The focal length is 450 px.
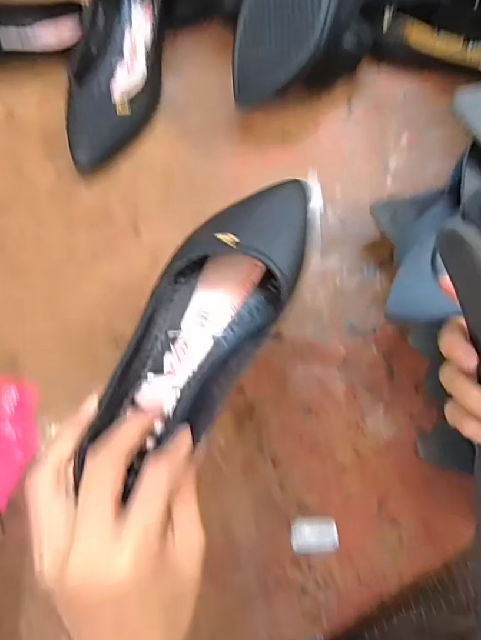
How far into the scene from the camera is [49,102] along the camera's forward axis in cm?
49.7

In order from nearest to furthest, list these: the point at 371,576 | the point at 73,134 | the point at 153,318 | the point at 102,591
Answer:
the point at 102,591, the point at 153,318, the point at 371,576, the point at 73,134

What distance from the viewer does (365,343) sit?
1.397 feet

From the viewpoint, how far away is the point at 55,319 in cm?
46.2

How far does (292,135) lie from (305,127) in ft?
0.056

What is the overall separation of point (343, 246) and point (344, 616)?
329 mm

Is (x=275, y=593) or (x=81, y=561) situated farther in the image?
(x=275, y=593)

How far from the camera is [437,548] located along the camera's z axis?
0.387m

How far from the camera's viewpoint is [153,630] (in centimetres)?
24.0

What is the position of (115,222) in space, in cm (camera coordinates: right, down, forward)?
(-12.5, -10.3, 46.7)

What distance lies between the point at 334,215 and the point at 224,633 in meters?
0.392

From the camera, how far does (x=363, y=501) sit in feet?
1.326

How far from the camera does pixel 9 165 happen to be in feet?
1.583

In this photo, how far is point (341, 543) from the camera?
0.402 meters

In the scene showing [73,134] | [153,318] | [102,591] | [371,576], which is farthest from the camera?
[73,134]

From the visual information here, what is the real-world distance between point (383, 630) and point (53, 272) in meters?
0.466

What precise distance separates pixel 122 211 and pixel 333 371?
10.58 inches

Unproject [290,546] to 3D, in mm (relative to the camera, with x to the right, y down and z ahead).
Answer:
(47, 197, 407)

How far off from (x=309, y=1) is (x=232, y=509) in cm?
46.5

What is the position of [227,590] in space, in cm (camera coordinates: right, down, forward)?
(-0.7, 23.3, 41.3)

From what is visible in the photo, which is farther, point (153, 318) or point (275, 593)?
point (275, 593)

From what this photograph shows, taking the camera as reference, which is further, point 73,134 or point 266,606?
point 73,134

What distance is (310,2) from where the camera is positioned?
0.375m
